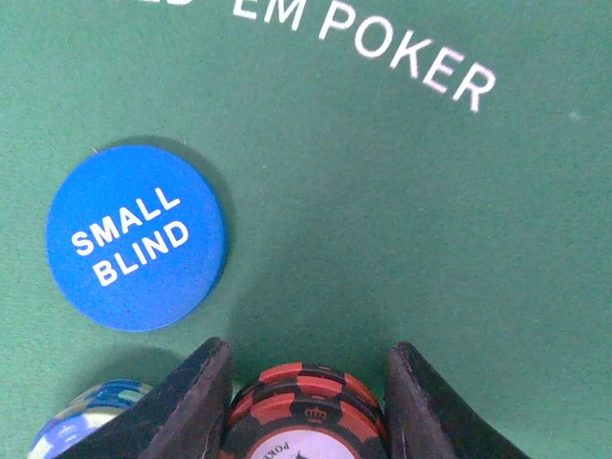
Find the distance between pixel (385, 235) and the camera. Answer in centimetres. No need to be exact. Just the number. 10
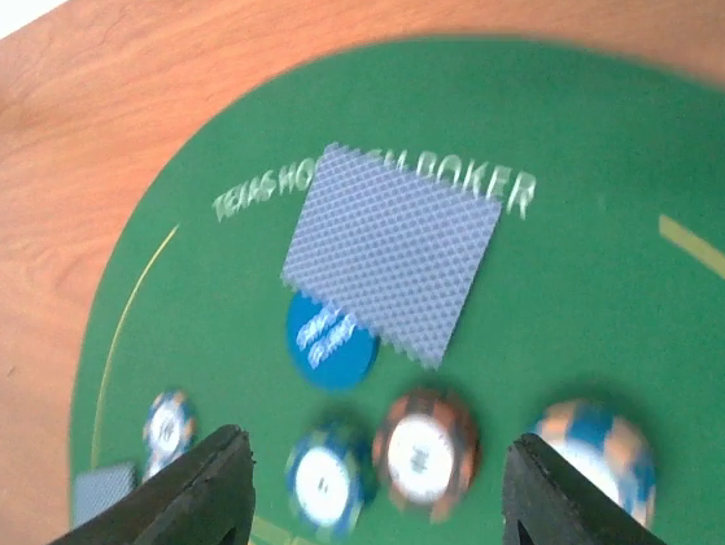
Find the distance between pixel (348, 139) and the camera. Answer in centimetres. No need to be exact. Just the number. 21
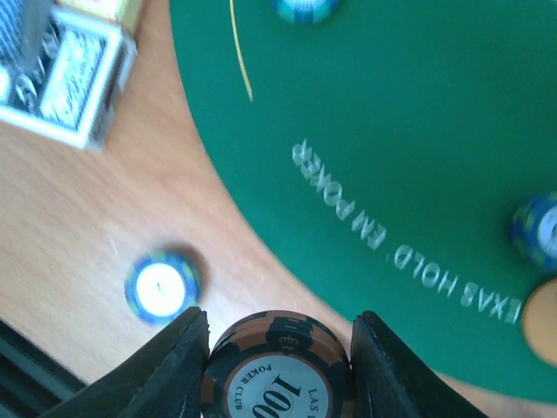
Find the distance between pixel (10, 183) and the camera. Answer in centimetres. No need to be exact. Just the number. 20
